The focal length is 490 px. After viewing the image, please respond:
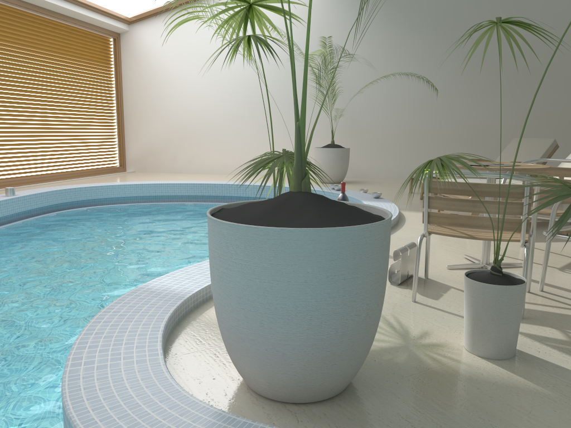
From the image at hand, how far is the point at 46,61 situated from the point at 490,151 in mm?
8354

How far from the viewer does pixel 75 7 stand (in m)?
8.99

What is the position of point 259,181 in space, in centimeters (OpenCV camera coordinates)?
(-49, -62, 933)

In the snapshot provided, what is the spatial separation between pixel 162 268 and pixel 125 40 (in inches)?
318

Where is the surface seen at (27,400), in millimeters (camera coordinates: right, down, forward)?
(-1144, 828, 2194)

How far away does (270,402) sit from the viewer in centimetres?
172

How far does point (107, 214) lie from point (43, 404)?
521 centimetres

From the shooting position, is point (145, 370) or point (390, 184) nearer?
point (145, 370)

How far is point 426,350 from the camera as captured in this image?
2133 mm

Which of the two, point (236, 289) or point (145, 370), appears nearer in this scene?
point (236, 289)

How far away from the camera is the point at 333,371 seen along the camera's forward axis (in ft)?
5.33

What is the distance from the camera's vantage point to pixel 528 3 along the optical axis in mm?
8752

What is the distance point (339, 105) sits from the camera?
32.3 feet

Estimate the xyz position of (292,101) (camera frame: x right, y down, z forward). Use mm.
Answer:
(142, -2297, 10060)

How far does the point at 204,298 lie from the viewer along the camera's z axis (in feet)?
8.95

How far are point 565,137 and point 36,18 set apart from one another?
9.66m

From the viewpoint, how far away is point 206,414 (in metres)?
1.50

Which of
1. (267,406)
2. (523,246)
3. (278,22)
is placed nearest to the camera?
(267,406)

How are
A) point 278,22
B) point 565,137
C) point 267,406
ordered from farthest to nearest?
point 278,22, point 565,137, point 267,406

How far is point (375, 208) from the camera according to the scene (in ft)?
6.25

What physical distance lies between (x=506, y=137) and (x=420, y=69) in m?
2.04

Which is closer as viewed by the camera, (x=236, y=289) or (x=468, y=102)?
(x=236, y=289)

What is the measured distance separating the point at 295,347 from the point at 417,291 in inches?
61.4
